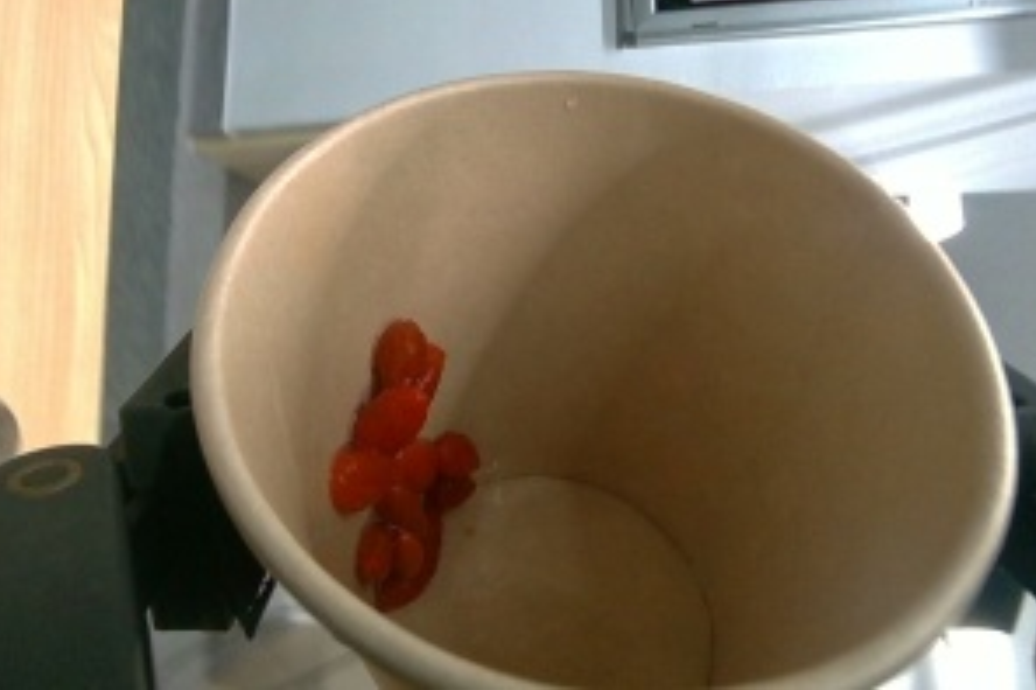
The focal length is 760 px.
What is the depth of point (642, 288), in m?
0.124
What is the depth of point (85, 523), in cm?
6.0
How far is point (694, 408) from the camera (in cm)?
12.7
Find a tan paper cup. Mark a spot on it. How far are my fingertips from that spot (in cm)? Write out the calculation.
Where the fingertips would meet: pixel (548, 314), depth ≈ 11.2 cm
Tan paper cup: pixel (607, 376), depth ≈ 14.1 cm
Ahead = object depth - fingertip depth = 14.1 - 11.2 = 2.9 cm
Right of the fingertips ≈ 1.3 cm
Down from the fingertips ≈ 1.3 cm
Total distance = sqrt(ahead^2 + right^2 + down^2) = sqrt(2.9^2 + 1.3^2 + 1.3^2) = 3.4 cm
